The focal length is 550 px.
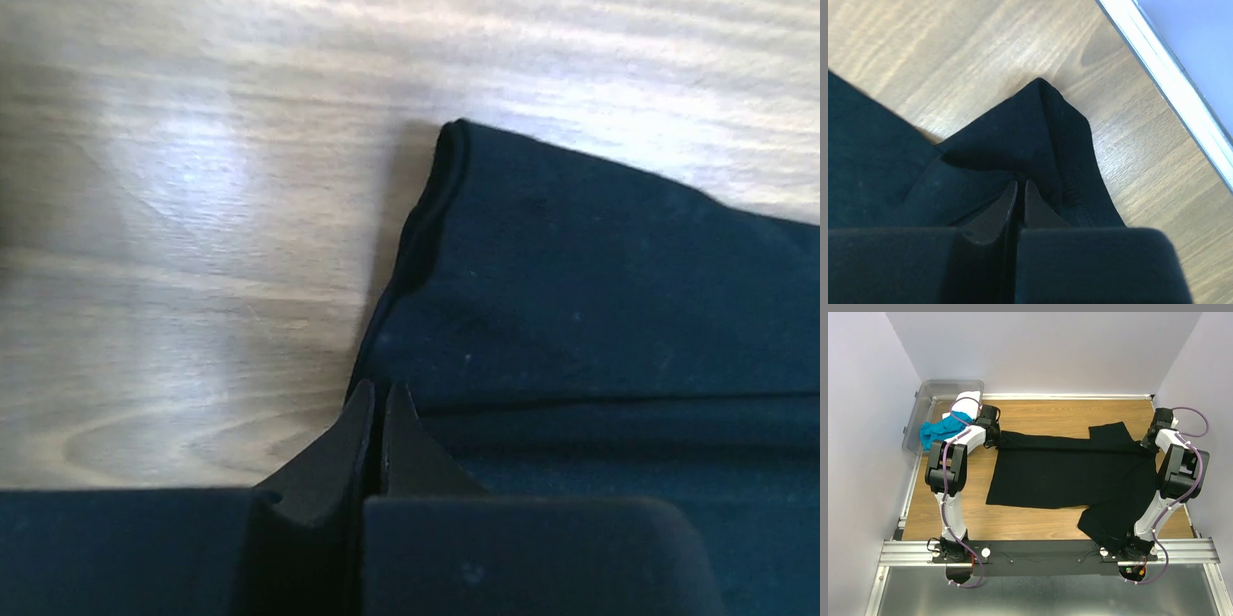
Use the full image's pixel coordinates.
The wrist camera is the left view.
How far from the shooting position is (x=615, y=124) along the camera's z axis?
0.159m

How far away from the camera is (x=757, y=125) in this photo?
0.549ft

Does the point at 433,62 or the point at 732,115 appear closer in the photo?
the point at 433,62

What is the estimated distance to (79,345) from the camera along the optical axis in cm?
14.6

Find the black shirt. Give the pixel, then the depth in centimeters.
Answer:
[599, 290], 16.4 centimeters

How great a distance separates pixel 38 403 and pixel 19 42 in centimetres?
9.1

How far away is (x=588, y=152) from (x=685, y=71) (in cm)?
3.6

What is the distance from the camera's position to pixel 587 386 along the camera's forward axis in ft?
0.572

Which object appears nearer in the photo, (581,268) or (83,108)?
(83,108)

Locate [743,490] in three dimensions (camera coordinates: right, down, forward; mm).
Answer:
(122, 67, 197)

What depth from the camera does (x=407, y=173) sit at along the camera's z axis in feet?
0.496

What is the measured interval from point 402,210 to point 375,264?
17mm

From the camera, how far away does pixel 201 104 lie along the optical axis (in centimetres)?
13.7

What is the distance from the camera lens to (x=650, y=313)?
0.555ft

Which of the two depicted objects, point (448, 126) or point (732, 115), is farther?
point (732, 115)

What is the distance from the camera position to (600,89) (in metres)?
0.155

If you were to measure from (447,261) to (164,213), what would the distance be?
7.5 centimetres

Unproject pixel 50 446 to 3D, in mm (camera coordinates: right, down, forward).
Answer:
(-102, 39, 152)
